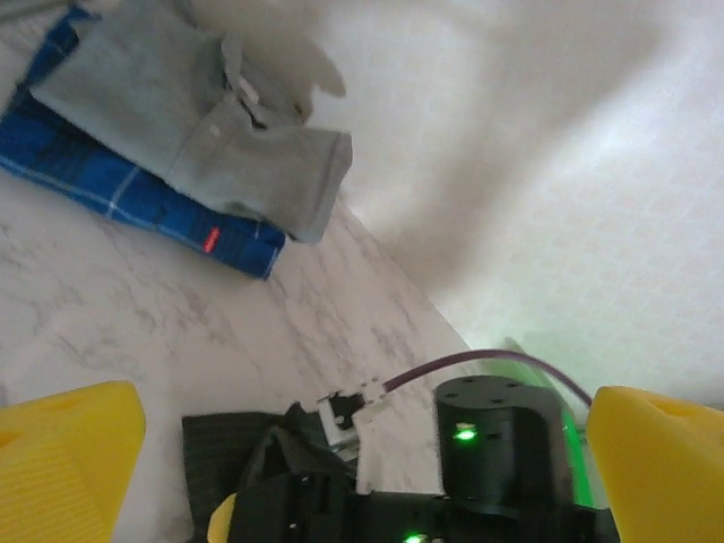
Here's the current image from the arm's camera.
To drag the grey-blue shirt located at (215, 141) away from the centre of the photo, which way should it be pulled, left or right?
left
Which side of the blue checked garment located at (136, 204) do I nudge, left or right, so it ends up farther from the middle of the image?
right
